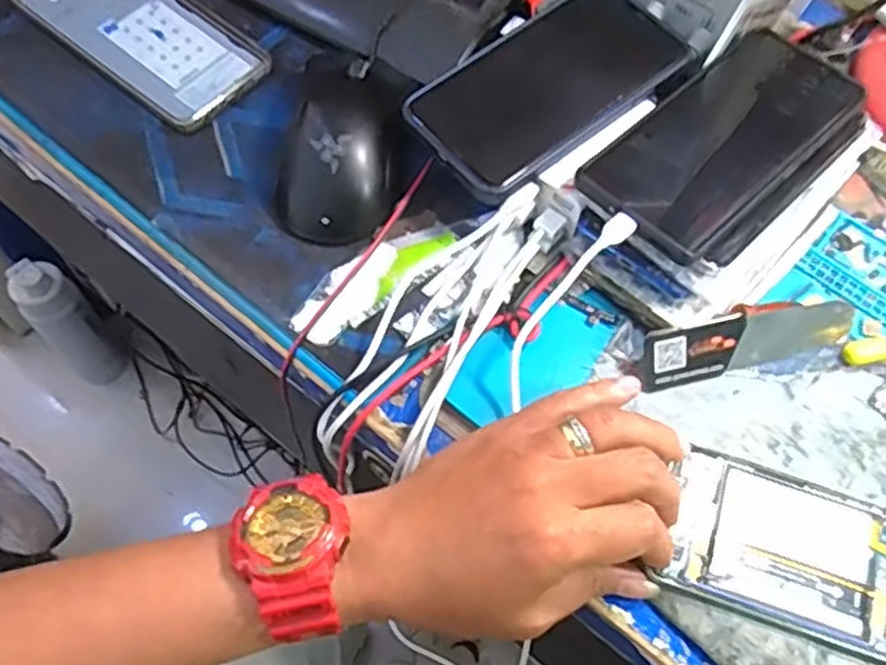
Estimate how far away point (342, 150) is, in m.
0.41
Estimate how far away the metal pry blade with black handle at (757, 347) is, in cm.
39.4
